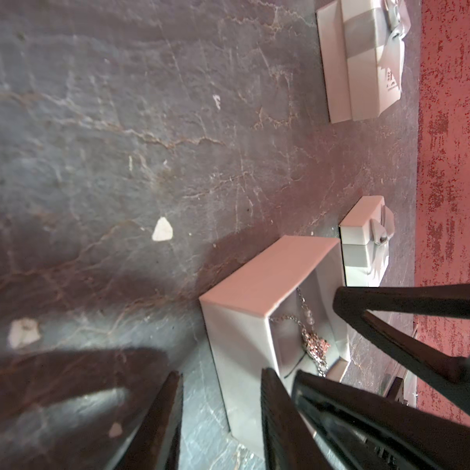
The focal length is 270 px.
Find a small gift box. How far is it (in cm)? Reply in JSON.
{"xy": [364, 28], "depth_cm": 16.9}
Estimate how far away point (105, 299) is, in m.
0.08
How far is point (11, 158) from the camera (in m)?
0.07
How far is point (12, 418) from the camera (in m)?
0.07
